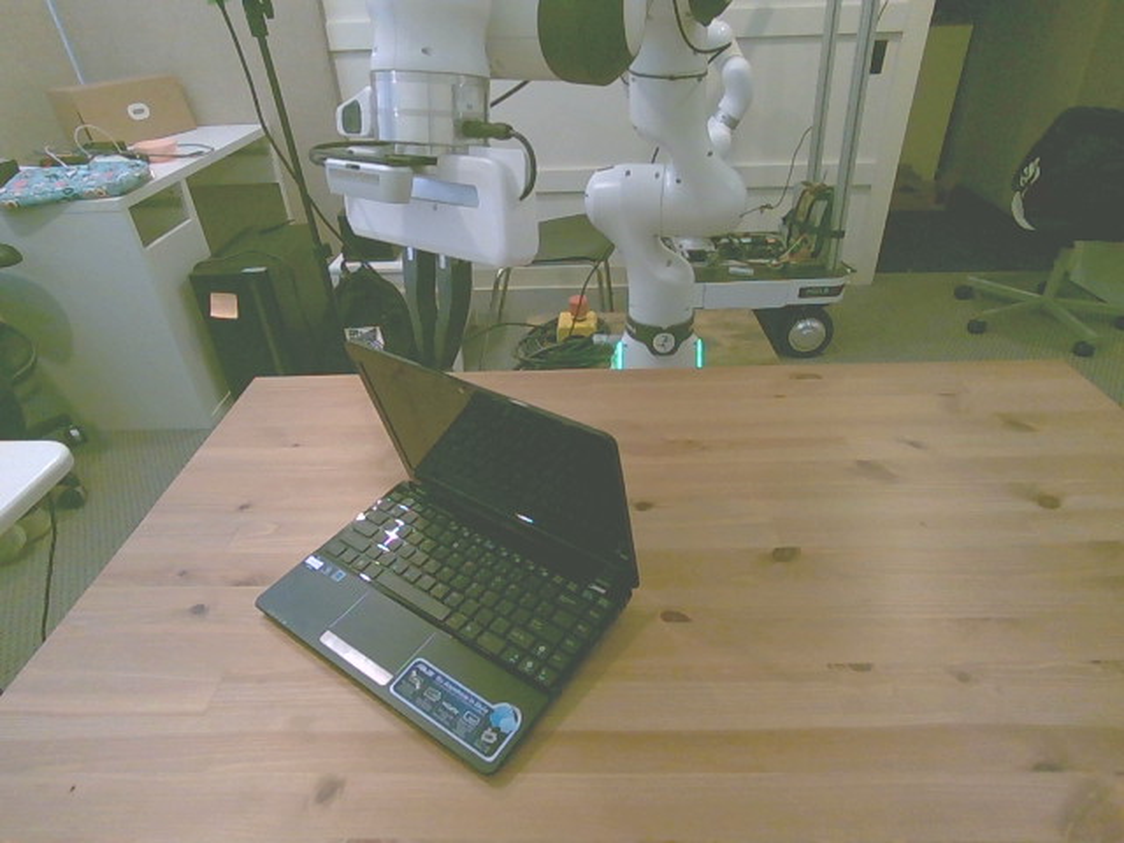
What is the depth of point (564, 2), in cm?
48.1
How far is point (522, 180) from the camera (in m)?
0.47
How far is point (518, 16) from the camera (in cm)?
50.1
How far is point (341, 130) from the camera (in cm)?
54.2
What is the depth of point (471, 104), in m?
0.49
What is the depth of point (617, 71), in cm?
52.6
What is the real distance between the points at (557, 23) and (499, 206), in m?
0.14
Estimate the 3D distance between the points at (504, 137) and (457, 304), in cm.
13.9
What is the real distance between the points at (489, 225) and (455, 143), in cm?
6.7
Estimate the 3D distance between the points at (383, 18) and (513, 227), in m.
0.16
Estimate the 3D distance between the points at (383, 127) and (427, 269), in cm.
11.8
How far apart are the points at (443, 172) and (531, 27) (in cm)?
12.6
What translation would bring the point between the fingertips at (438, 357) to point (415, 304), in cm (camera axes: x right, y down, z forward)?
-1.6, -4.3, -1.8
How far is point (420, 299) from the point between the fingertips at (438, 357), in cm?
5.1
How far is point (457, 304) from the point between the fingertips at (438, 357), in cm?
6.0
